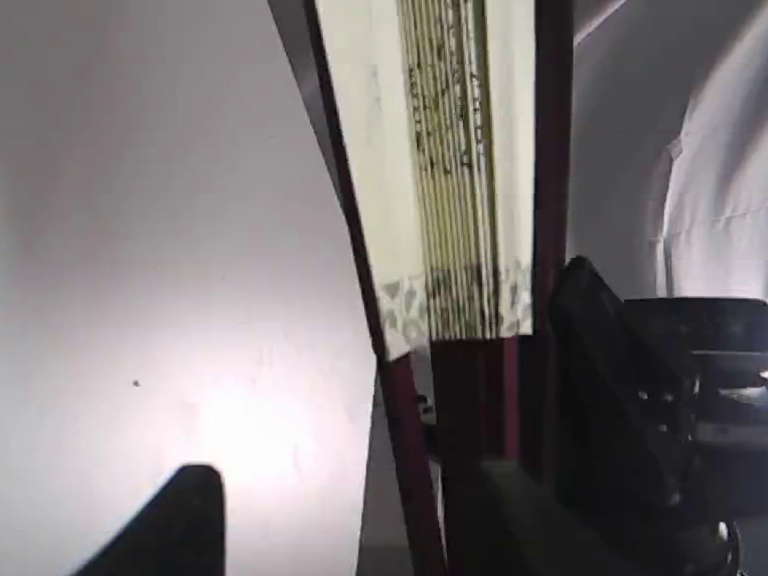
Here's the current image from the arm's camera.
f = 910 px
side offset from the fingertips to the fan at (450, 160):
right: 3 cm
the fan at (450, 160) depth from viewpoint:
23 cm
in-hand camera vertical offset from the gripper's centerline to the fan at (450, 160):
up: 3 cm
